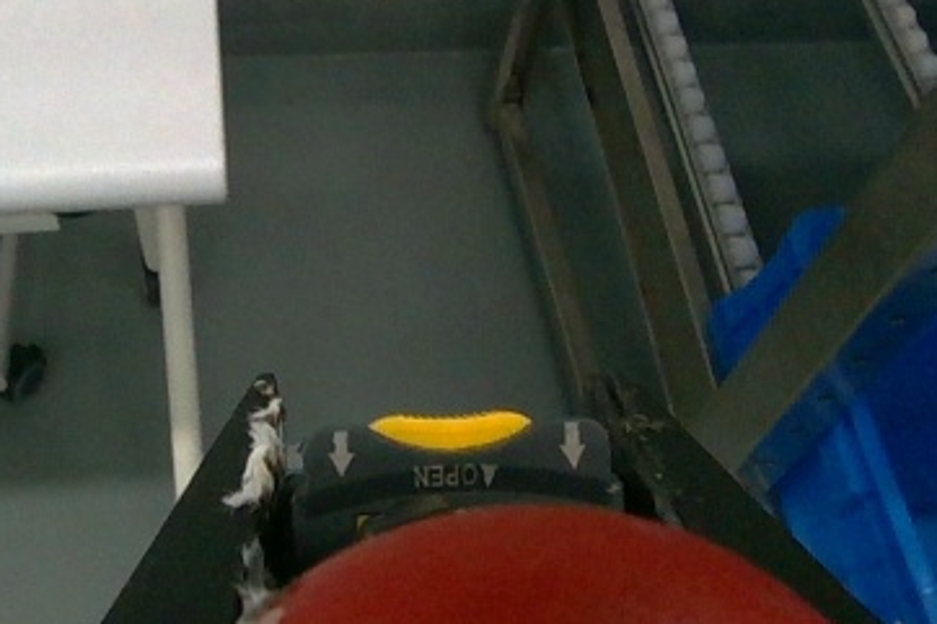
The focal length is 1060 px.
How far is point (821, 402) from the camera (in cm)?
69.8
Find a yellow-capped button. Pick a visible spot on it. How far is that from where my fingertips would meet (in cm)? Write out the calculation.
Where the fingertips would meet: pixel (440, 422), depth ≈ 10.0 cm
Yellow-capped button: pixel (477, 431), depth ≈ 8.8 cm
Ahead = object depth − fingertip depth = 8.8 − 10.0 = -1.2 cm
Right of the fingertips ≈ 0.2 cm
Down from the fingertips ≈ -0.2 cm
Straight-line distance = √(ahead² + right² + down²) = √((-1.2)² + 0.2² + (-0.2)²) = 1.2 cm
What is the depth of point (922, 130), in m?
0.546
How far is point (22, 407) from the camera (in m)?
1.124
